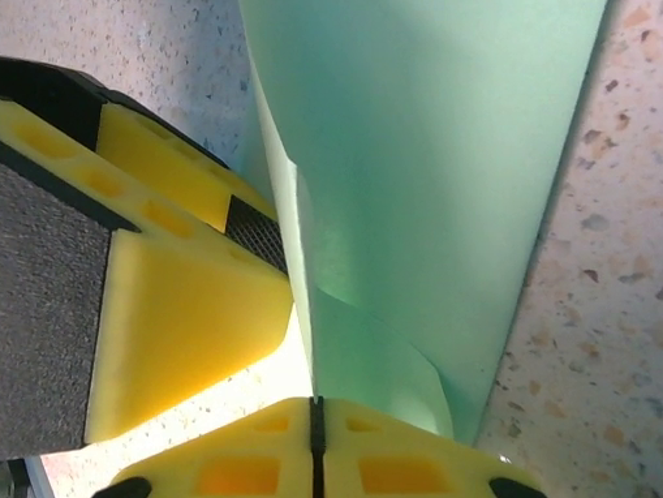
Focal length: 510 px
the point at <323, 69> compared to the point at <549, 236>, nearer: point at <549, 236>
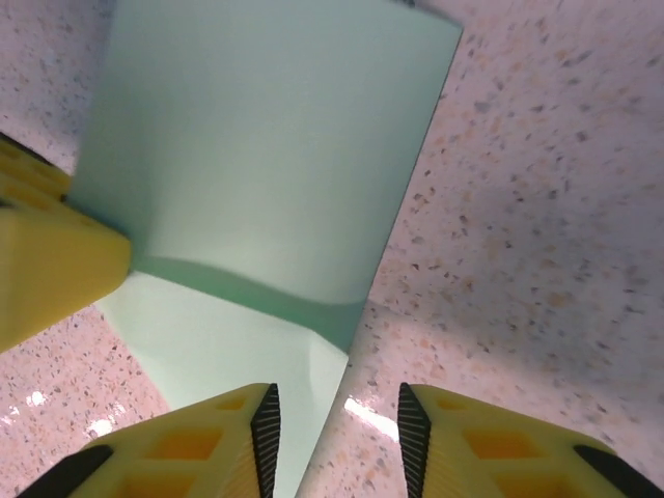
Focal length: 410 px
the point at <156, 218> compared to the point at <80, 266>, nearer: point at <80, 266>
